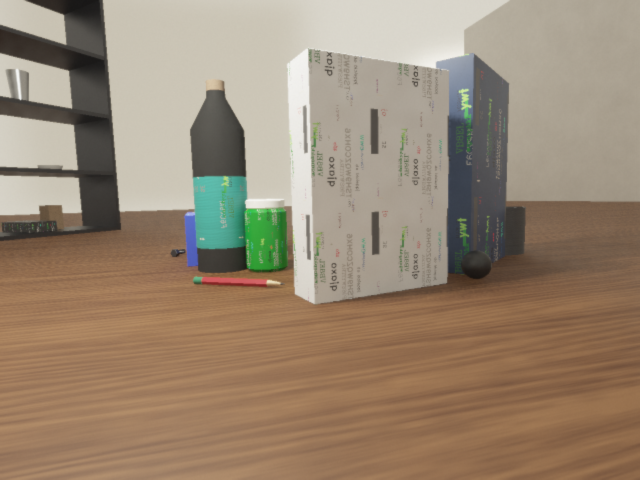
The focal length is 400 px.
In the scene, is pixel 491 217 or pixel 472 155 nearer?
pixel 472 155

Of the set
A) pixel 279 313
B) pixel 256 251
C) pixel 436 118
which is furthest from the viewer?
pixel 256 251

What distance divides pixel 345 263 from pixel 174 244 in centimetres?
75.4

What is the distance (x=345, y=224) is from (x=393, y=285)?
10.3cm

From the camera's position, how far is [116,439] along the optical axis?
0.202 m

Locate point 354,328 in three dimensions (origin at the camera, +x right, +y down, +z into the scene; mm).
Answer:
(31, 80, 361)

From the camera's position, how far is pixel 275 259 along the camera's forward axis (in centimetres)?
63.7

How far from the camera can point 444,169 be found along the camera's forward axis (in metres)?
0.511

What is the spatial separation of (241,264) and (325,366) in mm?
406

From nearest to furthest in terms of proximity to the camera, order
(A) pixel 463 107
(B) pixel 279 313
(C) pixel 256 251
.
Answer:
1. (B) pixel 279 313
2. (A) pixel 463 107
3. (C) pixel 256 251

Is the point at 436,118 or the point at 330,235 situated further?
the point at 436,118

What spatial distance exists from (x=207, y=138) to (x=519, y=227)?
58.2 centimetres

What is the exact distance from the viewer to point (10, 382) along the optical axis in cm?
26.9

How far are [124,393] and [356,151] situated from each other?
1.064 feet

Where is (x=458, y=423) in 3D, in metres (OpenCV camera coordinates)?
(0.072, 0.096, 0.208)

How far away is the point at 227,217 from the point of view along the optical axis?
2.100 feet

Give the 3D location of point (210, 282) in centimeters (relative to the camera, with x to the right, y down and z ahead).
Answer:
(-15.2, 5.9, 55.4)

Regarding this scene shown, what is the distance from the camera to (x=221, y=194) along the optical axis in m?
0.634

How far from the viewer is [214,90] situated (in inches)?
25.30

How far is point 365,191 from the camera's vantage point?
0.460 metres

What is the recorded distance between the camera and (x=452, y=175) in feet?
1.905

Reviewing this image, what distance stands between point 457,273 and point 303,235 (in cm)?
26.6
